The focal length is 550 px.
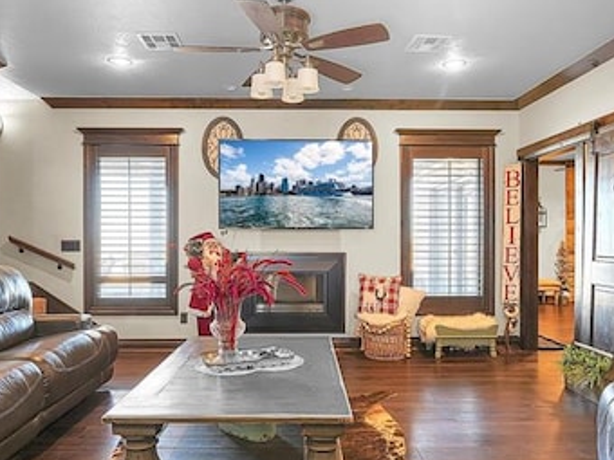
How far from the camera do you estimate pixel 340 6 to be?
12.1 ft

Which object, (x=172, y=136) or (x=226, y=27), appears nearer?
(x=226, y=27)

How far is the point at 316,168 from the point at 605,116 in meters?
2.89

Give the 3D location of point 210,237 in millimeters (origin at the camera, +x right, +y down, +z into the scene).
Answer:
(-545, 46, 3088)

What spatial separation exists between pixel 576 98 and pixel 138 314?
5.12m

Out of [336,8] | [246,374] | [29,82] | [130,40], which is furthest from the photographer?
[29,82]

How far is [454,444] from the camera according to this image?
334cm

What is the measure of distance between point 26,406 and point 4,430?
26cm

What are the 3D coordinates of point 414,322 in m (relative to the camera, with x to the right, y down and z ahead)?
(1.24, 1.07, 6.30)

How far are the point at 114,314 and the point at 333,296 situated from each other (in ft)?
8.34

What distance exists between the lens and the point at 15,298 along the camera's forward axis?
14.5ft

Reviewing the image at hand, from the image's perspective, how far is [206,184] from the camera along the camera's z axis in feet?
20.8

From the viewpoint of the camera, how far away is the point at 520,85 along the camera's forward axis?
5780mm

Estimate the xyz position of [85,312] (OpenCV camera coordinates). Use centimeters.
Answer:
(-255, 97, 626)

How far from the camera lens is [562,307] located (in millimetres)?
9697

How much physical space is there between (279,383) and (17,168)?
5070 millimetres

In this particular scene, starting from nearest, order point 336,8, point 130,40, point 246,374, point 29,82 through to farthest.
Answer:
point 246,374
point 336,8
point 130,40
point 29,82

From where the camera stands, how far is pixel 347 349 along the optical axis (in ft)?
20.5

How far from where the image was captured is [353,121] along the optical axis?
6373mm

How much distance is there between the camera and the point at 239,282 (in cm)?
303

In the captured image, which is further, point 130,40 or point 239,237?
point 239,237

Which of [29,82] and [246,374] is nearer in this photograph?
[246,374]

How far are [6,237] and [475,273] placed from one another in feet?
18.1
